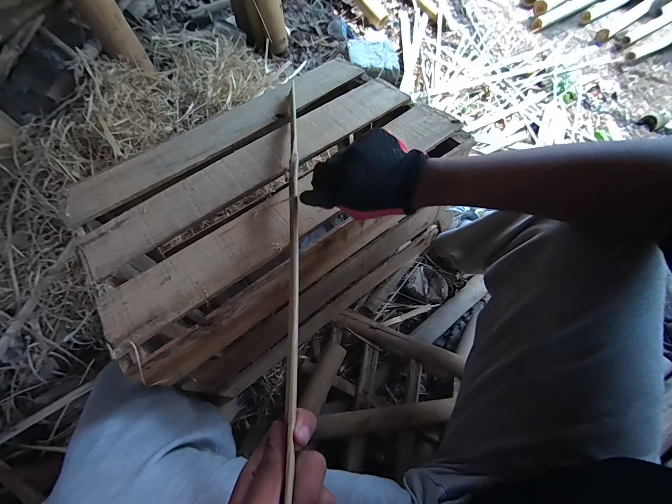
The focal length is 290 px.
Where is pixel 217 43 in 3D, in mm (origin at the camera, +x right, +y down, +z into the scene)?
(-423, -748, 1021)

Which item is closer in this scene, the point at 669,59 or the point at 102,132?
the point at 102,132

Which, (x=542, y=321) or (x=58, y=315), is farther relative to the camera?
(x=58, y=315)

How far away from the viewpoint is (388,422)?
0.58 meters

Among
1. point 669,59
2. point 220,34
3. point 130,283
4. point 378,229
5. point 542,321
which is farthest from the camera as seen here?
point 669,59

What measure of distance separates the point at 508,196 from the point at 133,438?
47.4 cm

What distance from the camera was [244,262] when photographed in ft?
1.25

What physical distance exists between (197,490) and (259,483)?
106 millimetres

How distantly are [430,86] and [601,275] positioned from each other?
1.16 m

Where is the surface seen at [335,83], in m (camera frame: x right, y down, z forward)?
(0.000, -0.337, 0.569)

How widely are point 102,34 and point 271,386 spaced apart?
3.591 ft

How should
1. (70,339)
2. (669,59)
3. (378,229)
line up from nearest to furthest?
(378,229), (70,339), (669,59)

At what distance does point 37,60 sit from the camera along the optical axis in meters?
1.12

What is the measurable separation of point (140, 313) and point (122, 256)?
0.327ft

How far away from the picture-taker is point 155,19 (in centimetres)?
124.6

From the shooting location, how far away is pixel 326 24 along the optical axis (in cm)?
128.2

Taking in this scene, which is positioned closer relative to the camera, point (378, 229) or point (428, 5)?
point (378, 229)

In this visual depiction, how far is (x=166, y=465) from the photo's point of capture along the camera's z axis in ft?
0.87

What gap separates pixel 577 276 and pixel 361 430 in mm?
481

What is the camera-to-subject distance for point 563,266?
321 millimetres

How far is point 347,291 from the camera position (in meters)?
0.64

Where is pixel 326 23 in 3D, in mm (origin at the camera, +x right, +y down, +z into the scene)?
(-41, -1028, 1281)

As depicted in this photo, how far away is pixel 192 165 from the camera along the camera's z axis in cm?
48.3
